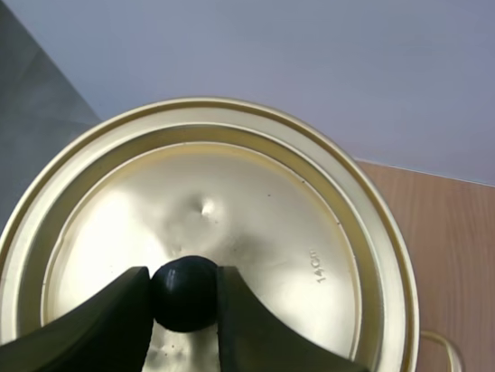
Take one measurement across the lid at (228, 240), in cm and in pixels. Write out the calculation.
Real span ≈ 15.3 cm
Edges: (14, 210), (410, 266)
Apparent span = sqrt((410 - 14)^2 + (266 - 210)^2) = 400 px
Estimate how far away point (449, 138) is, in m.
0.32
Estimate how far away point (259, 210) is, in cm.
14.6
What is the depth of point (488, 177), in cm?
35.3
